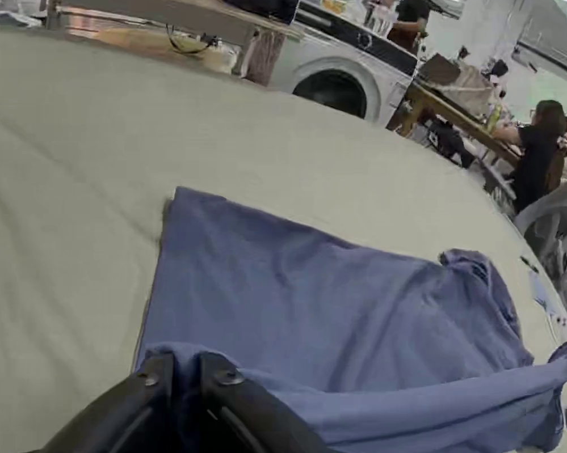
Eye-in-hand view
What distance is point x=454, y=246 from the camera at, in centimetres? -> About 60.9 cm.
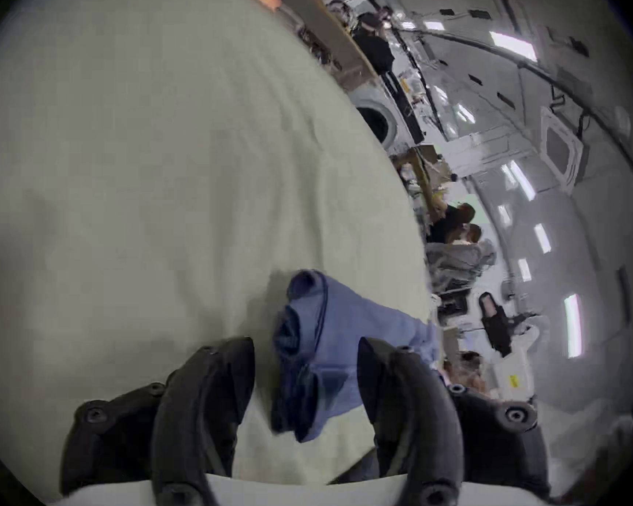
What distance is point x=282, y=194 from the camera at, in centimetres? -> About 17.0 cm.
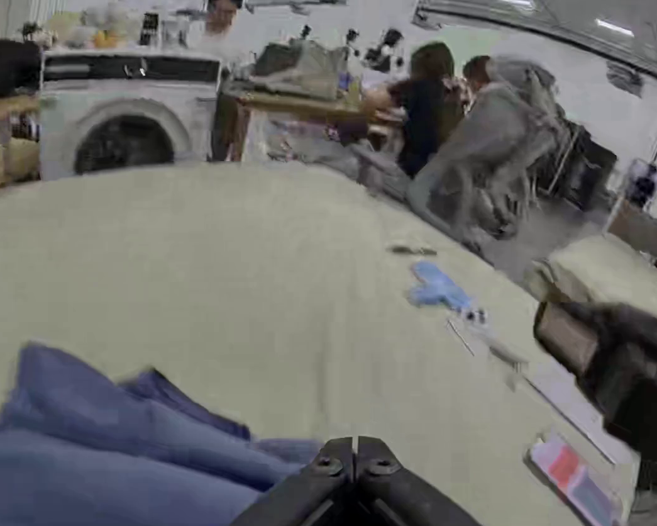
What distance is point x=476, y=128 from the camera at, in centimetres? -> About 101.0 cm.
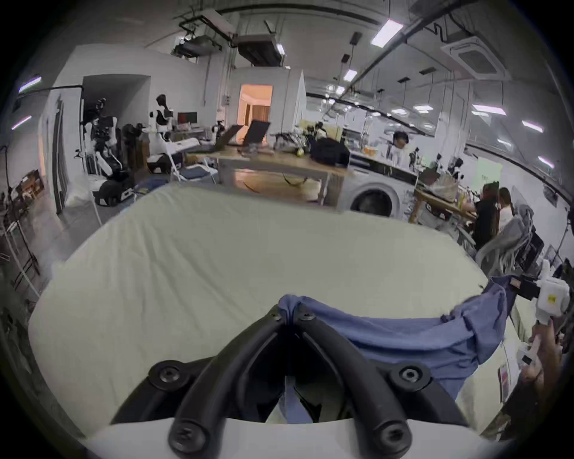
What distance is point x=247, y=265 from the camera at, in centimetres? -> About 43.9 cm.
